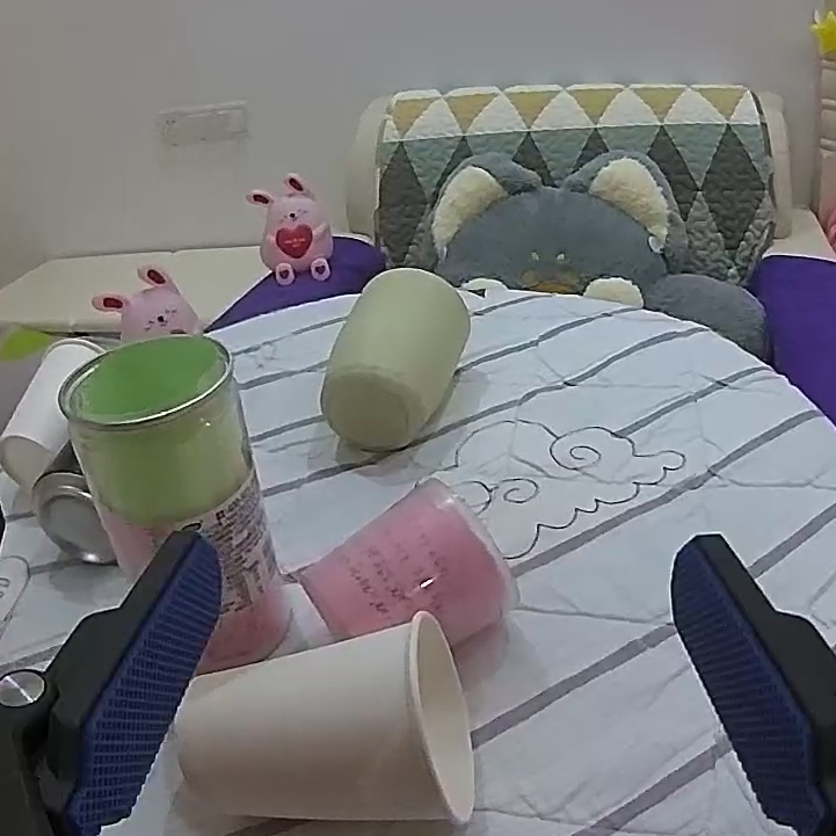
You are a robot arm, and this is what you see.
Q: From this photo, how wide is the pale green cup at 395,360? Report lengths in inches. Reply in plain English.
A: The width across the pale green cup at 395,360 works out to 2.9 inches.
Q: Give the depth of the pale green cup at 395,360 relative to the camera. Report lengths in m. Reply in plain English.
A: The camera is separated from the pale green cup at 395,360 by 0.398 meters.
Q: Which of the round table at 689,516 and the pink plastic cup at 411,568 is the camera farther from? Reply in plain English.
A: Measured from the camera, the farther of the round table at 689,516 and the pink plastic cup at 411,568 is the round table.
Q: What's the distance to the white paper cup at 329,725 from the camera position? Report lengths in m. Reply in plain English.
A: From the lens, the white paper cup at 329,725 is about 0.184 meters away.
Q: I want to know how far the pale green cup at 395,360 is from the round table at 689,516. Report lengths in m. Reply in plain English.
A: The round table at 689,516 lies at a distance from the pale green cup at 395,360 of about 0.178 meters.
